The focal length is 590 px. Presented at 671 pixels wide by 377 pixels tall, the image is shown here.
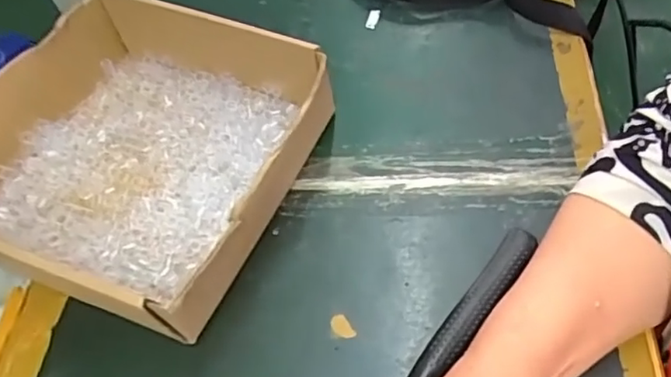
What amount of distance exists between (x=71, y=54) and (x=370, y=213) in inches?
10.21

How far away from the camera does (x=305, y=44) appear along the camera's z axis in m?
0.415

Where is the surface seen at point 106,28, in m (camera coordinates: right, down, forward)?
(-0.173, -0.125, 0.485)

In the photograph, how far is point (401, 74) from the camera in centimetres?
49.6

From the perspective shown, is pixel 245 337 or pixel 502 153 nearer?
pixel 245 337

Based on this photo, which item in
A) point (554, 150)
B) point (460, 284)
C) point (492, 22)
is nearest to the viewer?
point (460, 284)

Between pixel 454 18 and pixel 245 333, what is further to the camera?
pixel 454 18

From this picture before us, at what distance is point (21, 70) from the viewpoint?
1.489ft

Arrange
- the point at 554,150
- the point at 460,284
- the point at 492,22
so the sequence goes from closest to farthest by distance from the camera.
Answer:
the point at 460,284, the point at 554,150, the point at 492,22

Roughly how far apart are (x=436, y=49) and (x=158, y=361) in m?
0.321

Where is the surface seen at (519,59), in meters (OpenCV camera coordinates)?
(0.163, -0.114, 0.492)

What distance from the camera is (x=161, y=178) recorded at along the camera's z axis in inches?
17.23

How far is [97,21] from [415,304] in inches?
12.70

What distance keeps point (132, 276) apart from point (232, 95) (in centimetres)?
15.2

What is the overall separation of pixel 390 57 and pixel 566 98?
15.5 centimetres

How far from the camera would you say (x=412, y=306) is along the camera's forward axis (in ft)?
1.242

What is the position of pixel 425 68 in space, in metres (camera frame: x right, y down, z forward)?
(0.080, -0.105, 0.500)

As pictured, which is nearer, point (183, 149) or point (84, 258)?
point (84, 258)

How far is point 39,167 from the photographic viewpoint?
452 mm

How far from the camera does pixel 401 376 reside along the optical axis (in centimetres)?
35.6

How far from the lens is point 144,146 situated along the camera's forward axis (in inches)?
18.09

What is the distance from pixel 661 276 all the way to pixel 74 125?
41.8 cm

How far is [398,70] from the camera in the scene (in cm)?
49.9
